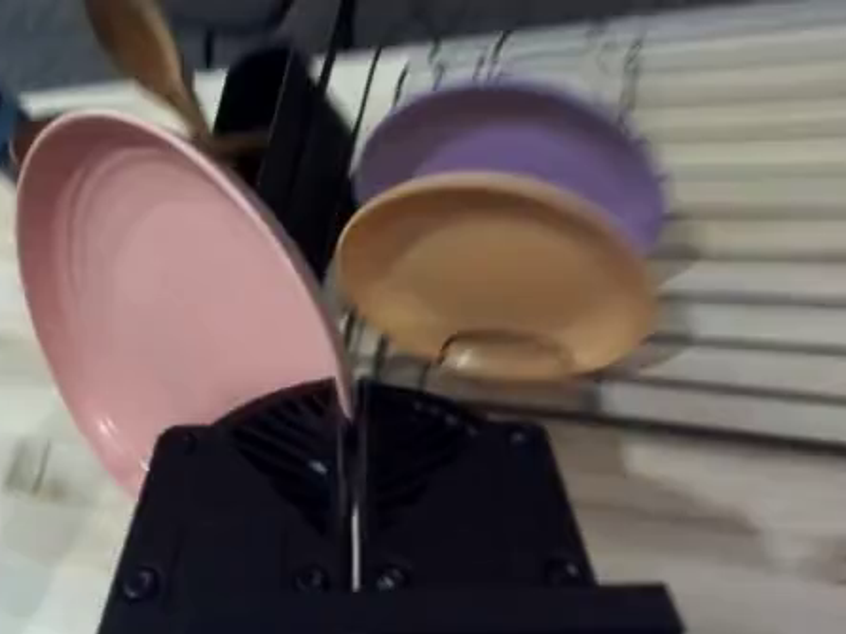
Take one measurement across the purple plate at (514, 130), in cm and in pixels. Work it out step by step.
Physical size ≈ 14.6 cm
Edge pixels: (377, 130), (659, 181)
Apparent size = √((659 - 377)² + (181 - 130)²) = 287 px
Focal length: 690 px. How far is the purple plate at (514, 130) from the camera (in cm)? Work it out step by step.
Distance from the camera = focal length · physical size / apparent size = 690 · 14.6 / 287 = 35.1 cm
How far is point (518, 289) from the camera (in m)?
0.396
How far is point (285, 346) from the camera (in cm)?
20.6
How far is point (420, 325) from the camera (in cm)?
44.0
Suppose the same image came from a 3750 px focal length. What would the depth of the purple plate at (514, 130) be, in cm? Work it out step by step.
Distance from the camera = focal length · physical size / apparent size = 3750 · 14.6 / 287 = 190.8 cm
